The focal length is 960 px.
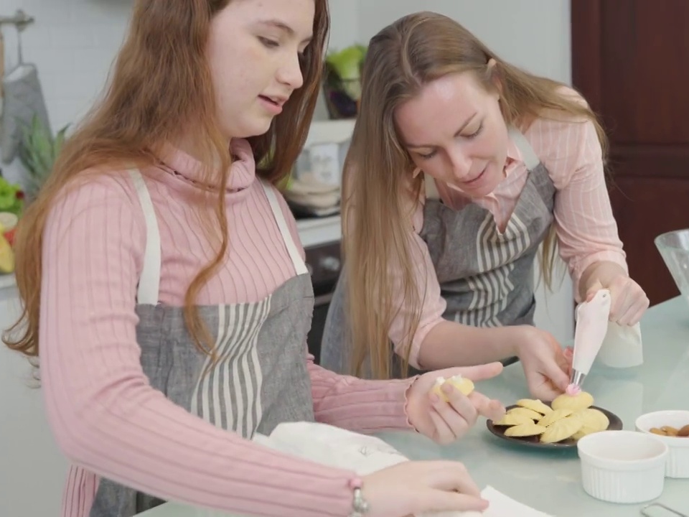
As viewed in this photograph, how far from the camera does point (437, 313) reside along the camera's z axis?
1.69 m

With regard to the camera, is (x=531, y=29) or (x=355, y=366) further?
(x=531, y=29)

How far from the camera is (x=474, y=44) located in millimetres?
1647

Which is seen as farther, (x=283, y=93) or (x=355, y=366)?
(x=355, y=366)

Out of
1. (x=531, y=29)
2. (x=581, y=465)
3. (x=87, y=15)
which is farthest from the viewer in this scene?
(x=531, y=29)

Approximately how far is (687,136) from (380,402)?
2739 mm

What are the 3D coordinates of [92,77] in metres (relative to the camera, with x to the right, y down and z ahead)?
(-0.84, -0.60, 3.26)

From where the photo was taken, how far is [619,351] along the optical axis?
1.49 meters

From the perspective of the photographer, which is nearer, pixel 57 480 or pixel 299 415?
pixel 299 415

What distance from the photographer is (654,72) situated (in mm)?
3684

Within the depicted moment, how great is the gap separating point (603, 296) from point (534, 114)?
0.54m

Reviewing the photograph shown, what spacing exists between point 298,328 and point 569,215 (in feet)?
2.38

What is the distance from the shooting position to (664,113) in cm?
368

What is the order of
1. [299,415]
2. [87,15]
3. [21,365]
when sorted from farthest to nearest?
[87,15], [21,365], [299,415]

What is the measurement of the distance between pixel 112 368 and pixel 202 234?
0.32m

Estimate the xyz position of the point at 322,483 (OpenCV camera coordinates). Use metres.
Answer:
(-0.02, 0.20, 0.88)

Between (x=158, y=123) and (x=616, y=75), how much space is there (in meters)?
2.96

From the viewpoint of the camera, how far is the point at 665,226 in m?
3.75

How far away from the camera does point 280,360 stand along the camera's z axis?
1303 mm

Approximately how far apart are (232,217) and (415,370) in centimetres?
64

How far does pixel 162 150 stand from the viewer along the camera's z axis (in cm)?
118

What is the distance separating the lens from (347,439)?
1.06 m

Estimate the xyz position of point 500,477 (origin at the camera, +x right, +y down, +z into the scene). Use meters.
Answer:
(0.18, 0.26, 1.13)
